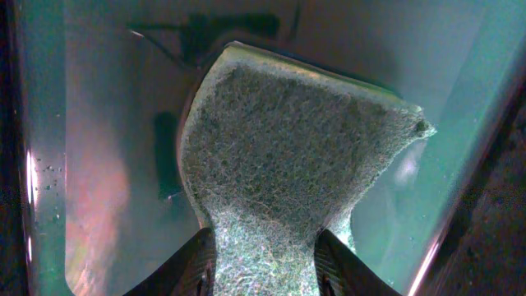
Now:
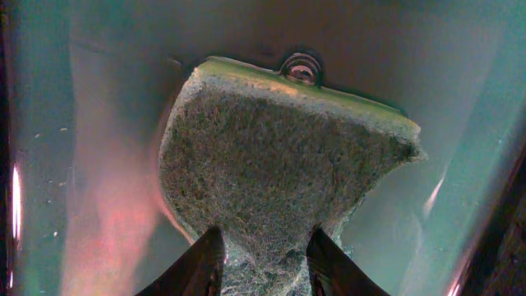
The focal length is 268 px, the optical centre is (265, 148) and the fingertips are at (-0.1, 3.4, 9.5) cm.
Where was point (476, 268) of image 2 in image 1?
[448, 240]
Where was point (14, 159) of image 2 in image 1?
[27, 146]
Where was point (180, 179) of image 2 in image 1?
[203, 162]
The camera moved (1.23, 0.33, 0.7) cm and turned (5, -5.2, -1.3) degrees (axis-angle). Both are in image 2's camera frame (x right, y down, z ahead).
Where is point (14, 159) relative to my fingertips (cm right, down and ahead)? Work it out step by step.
Match in image 1: (27, 146)
Lens distortion: small
With the camera's turn undone = (27, 146) rotated by (-5, 5.2, 1.3) degrees = (67, 164)
Disparity in x = 67 - 14 = 53 px
Pixels from centre = 67 - 265 = -198 px
Depth = (focal length · move right - pixels from centre · move ahead) / disparity = (268 · 1.23 - (-198) · 0.7) / 53 = (329.64 - (-138.6)) / 53 = 468.24 / 53 = 8.8 cm
Right of the camera = (x - centre x) · depth / focal length = (14 - 265) · 8.8 / 268 = -8.2 cm
Down from the camera = (y - centre y) · depth / focal length = (159 - 148) · 8.8 / 268 = 0.4 cm
Offset = (right, down, depth) - fingertips = (-8.2, 0.4, 8.8) - (-0.1, 3.4, 9.5) = (-8.1, -3.0, -0.7) cm
Is that point where the fingertips would close? no
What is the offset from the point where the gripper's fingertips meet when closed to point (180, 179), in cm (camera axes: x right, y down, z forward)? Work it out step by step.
Match in image 1: (203, 162)
Lens distortion: small
With the camera's turn undone = (203, 162) rotated by (-5, 5.2, 1.3) degrees = (227, 184)
Disparity in x = 227 - 180 = 47 px
Pixels from centre = 227 - 265 = -38 px
Depth = (focal length · move right - pixels from centre · move ahead) / disparity = (268 · 1.23 - (-38) · 0.7) / 47 = (329.64 - (-26.6)) / 47 = 356.24 / 47 = 7.6 cm
Right of the camera = (x - centre x) · depth / focal length = (180 - 265) · 7.6 / 268 = -2.4 cm
Down from the camera = (y - centre y) · depth / focal length = (179 - 148) · 7.6 / 268 = 0.9 cm
Offset = (right, down, depth) - fingertips = (-2.4, 0.9, 7.6) - (-0.1, 3.4, 9.5) = (-2.3, -2.5, -1.9) cm
Is that point where the fingertips would close? no
